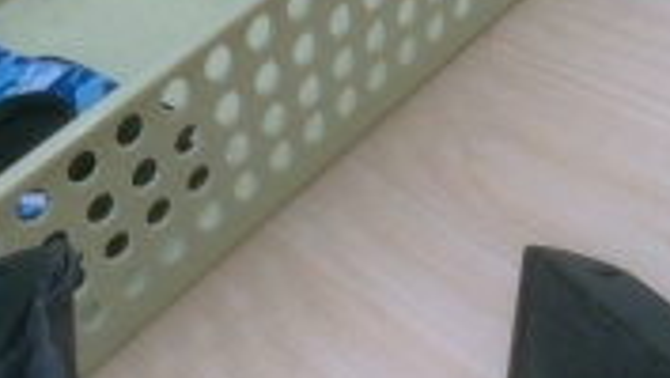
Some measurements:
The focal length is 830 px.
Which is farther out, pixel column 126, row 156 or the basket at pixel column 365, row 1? basket at pixel column 365, row 1
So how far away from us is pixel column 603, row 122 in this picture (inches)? 11.1
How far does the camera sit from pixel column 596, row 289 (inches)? 3.6
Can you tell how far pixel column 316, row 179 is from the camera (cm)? 27.5
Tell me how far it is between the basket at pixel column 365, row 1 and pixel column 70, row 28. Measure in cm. 15.9
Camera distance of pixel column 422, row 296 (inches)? 9.5
